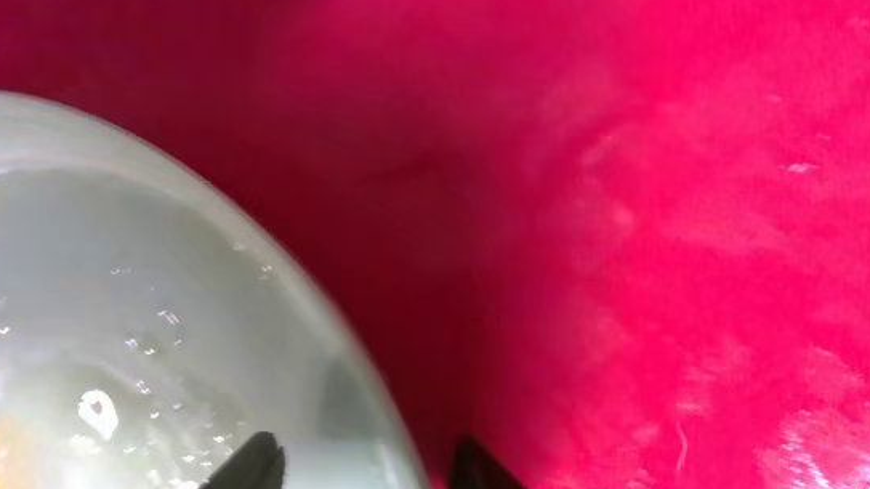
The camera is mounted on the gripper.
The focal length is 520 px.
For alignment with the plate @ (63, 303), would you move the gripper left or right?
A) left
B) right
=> A
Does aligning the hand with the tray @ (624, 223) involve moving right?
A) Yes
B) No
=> A
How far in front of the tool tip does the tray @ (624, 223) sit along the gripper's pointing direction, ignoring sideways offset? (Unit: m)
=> 0.005 meters
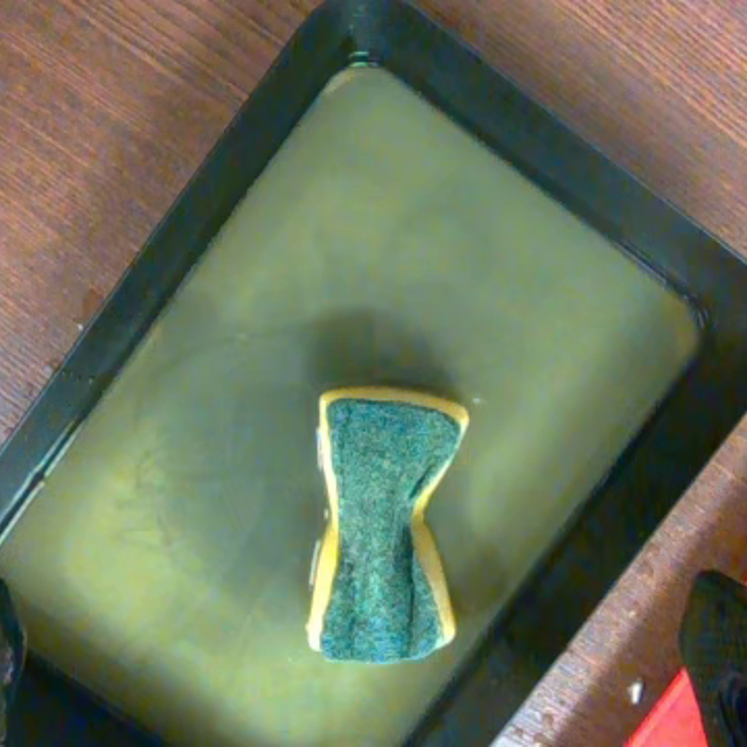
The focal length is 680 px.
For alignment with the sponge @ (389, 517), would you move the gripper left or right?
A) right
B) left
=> A
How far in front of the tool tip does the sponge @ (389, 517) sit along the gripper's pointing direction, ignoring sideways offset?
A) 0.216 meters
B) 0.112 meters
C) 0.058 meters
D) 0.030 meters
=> B
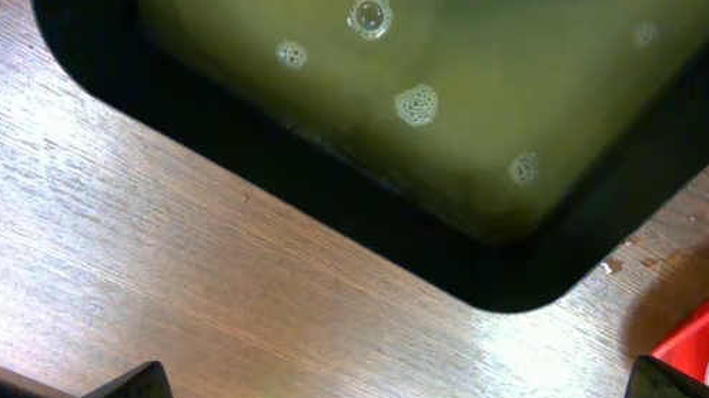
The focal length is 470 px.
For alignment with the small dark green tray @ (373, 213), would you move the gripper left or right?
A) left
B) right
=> A
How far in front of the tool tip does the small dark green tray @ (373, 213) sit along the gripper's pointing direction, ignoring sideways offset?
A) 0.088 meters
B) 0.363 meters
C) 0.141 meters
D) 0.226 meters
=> A
